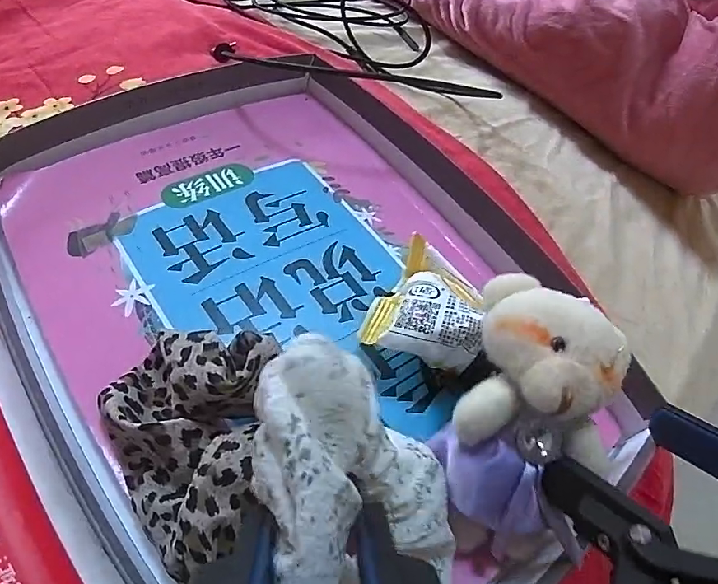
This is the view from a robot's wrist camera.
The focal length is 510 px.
* **depth to the bed at (613, 240) (cm):** 34.0
* **pixel (655, 170) depth from viewpoint (cm):** 41.0
* **range the plush bear at (547, 348) to the pink book at (243, 207) (cm):** 16.0
* **the pale scrunchie at (325, 464) camera distance (cm):** 11.3
* **depth of the plush bear at (547, 348) (cm):** 16.0
* **camera-nearest of the yellow snack packet at (424, 315) and the leopard scrunchie at (177, 440):** leopard scrunchie
* **camera-to-pink book at (243, 207) distance (cm):** 24.7
